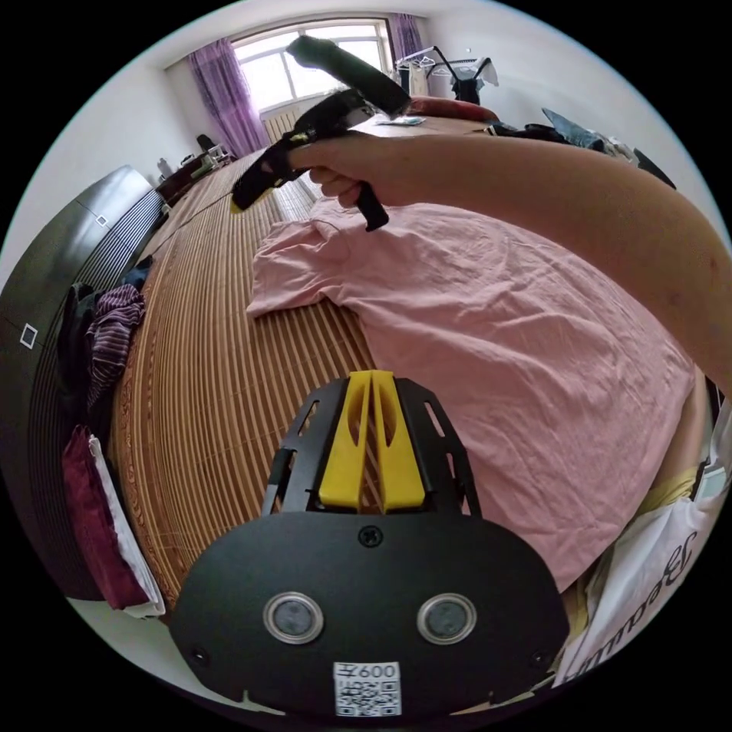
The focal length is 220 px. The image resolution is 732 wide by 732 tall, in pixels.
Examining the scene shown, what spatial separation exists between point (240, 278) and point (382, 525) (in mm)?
526

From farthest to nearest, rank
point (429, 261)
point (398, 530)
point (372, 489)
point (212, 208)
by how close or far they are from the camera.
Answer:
point (212, 208) > point (429, 261) > point (372, 489) > point (398, 530)

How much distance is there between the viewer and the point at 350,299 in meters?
0.324

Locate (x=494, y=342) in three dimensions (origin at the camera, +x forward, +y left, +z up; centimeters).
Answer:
(27.3, -18.1, 3.4)

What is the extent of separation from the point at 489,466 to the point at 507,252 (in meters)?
0.389

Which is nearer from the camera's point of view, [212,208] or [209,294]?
[209,294]

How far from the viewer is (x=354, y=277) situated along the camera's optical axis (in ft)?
1.129

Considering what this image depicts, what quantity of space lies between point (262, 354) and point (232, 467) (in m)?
0.185

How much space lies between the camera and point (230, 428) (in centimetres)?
29.4

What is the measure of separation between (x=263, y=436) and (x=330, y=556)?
28.5cm

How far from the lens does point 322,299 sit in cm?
35.6

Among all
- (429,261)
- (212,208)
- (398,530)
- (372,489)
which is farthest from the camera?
(212,208)

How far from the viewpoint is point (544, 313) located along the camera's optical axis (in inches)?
11.01

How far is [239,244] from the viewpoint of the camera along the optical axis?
0.490 metres

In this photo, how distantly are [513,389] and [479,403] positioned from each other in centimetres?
5.6

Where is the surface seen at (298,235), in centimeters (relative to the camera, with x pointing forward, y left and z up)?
(41.5, 15.0, 28.6)

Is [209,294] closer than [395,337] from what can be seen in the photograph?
No

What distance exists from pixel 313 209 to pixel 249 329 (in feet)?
1.233

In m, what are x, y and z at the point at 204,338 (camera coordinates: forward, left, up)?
(0.372, 0.332, 0.058)

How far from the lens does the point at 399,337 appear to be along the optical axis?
0.978ft

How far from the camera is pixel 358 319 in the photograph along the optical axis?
1.089ft

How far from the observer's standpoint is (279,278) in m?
0.377

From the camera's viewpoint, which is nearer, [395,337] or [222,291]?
[395,337]
